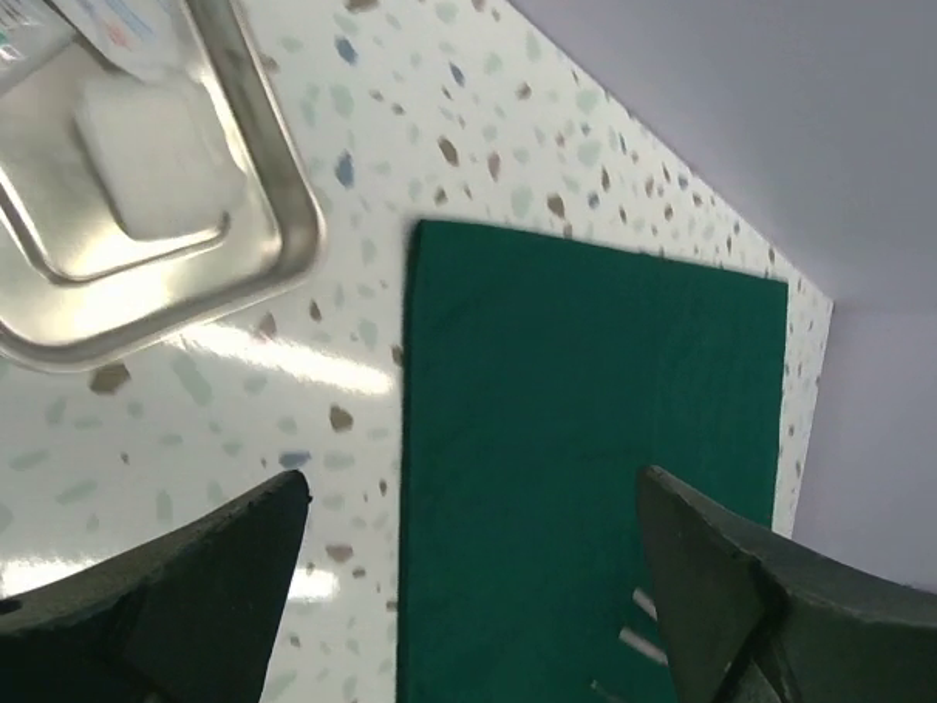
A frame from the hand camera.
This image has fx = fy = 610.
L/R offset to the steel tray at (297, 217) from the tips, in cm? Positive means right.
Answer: -11
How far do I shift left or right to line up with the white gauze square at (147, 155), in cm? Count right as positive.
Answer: -17
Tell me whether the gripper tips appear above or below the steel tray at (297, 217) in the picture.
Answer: below
